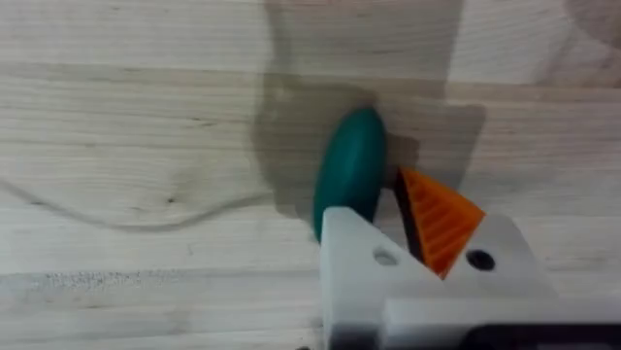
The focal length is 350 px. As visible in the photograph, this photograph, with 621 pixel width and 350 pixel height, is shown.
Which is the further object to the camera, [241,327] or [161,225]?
[241,327]

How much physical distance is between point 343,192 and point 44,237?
16.2cm

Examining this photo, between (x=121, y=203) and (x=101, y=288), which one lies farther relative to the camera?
(x=101, y=288)

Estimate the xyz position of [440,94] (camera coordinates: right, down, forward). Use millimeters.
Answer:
(60, -38, 161)

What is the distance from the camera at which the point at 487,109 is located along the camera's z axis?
168mm

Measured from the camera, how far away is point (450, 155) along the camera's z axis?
18.1cm

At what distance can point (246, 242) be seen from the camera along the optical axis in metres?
0.204

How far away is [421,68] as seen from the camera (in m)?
0.153

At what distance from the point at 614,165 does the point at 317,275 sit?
18.0cm

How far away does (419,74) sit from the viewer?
6.09 inches

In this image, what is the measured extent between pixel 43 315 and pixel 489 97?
0.289m

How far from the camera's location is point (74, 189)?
17.3 centimetres

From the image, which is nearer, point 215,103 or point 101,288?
point 215,103

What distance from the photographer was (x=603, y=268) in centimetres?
25.1

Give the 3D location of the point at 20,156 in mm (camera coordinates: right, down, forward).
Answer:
(-131, -10, 161)

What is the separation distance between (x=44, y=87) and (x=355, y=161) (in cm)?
13.7

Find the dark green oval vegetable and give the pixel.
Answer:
(349,169)

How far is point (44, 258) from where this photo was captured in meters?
0.198
